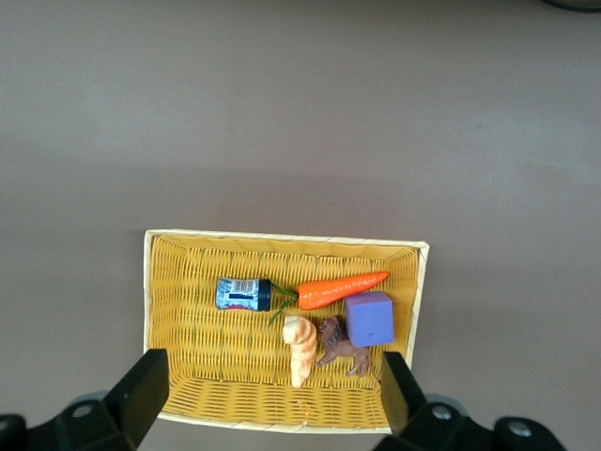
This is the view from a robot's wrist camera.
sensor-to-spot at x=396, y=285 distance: 54.6 centimeters
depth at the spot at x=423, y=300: 57.2 centimeters
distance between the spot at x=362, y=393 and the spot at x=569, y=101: 54.7 centimeters
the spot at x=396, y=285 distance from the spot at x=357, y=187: 15.8 centimeters
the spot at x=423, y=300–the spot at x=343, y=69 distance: 37.2 centimeters
